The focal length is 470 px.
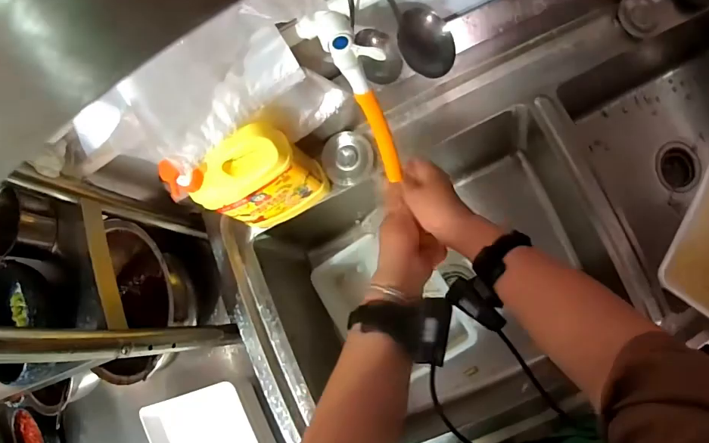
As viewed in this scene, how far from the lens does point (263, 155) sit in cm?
56.8

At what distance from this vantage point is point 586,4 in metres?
0.617

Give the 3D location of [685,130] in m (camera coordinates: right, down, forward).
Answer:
(0.679, -0.170, 0.770)

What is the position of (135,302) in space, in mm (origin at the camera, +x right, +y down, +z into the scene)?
(-440, 170, 853)

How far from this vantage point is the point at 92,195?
1.822ft

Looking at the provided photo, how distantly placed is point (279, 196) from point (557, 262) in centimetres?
38.6

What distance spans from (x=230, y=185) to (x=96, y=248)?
0.200 m

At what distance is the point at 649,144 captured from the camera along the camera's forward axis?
2.698 feet

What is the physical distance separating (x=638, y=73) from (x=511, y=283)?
0.798 m

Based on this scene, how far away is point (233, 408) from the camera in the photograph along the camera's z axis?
72.4 cm

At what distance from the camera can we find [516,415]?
65.4cm

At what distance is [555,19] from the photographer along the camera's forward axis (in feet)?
2.071

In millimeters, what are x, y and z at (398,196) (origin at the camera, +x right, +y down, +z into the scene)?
(51, -30, 549)

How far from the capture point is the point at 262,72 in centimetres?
47.7

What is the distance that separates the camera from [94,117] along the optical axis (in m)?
0.411
